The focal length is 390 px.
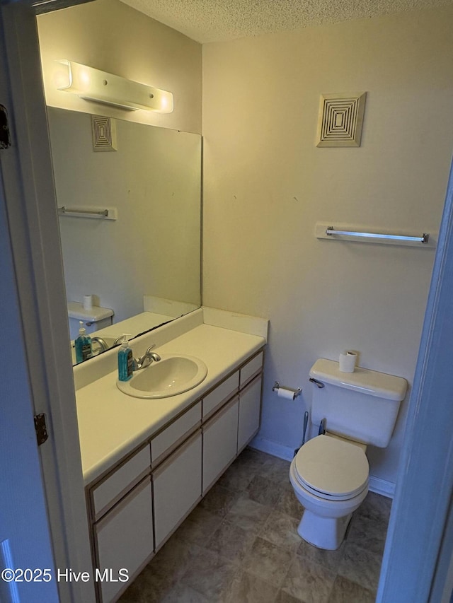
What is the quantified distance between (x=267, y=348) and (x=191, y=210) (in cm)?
99

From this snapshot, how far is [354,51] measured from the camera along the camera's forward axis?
1843 millimetres

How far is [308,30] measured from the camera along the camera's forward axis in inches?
75.5

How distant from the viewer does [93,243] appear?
1867mm

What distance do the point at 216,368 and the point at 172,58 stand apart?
1634 millimetres

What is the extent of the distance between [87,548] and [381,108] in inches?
84.9

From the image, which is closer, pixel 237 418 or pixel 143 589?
pixel 143 589

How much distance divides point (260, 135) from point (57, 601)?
86.0 inches

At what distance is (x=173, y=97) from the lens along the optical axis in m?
2.11

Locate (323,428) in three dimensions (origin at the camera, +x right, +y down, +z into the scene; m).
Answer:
(0.56, 0.72, 2.24)

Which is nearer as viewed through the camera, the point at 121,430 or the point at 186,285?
the point at 121,430

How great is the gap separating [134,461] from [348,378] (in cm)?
120

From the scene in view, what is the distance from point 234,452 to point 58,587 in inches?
50.3

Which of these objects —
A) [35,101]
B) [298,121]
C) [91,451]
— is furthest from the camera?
[298,121]

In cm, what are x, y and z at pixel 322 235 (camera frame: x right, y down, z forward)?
(52, -36, 213)

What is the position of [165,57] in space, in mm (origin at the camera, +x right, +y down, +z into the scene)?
(-310, -1250, 2006)

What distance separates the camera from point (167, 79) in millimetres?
2043

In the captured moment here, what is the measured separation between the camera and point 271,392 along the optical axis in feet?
8.38

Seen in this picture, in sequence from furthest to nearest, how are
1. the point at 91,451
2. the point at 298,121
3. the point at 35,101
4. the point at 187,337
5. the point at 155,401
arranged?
the point at 187,337 > the point at 298,121 > the point at 155,401 > the point at 91,451 > the point at 35,101

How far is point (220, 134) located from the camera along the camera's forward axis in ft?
7.50

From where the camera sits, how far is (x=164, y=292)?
236 centimetres

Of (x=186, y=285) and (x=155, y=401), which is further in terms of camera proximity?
(x=186, y=285)

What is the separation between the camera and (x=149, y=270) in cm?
226
